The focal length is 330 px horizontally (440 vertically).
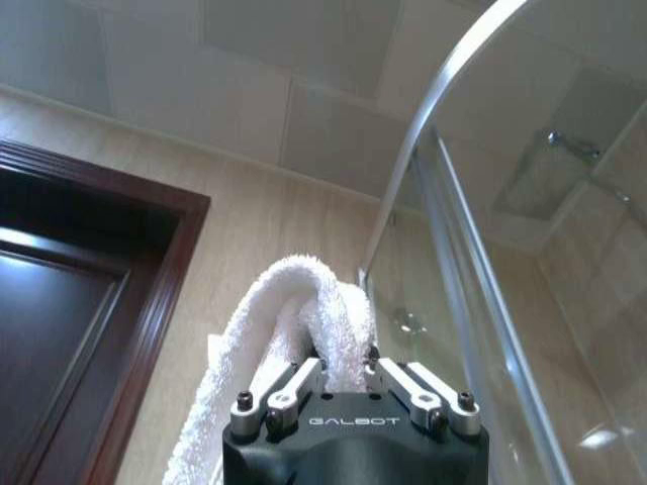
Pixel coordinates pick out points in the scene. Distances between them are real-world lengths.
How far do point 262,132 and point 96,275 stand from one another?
0.635m

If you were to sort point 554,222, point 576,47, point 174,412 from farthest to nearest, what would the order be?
point 554,222
point 576,47
point 174,412

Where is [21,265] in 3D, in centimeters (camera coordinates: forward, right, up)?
(91.8, -85.8, -3.6)

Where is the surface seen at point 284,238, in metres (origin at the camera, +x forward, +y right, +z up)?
(1.103, -0.140, 0.024)

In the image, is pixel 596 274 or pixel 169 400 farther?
pixel 596 274

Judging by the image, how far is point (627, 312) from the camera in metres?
1.025

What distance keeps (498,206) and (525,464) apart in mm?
1105

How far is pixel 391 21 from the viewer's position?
3.302 ft

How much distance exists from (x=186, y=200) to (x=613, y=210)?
1461 millimetres

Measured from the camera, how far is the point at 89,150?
1.100m

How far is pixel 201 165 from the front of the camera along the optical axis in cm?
120.1

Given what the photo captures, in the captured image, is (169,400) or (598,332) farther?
(598,332)

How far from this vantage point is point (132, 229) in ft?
3.424

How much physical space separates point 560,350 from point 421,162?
777mm

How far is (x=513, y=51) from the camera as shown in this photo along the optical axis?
1.018 meters

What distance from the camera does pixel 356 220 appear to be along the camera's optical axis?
1253 mm

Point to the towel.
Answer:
(294, 323)

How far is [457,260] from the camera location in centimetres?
57.1
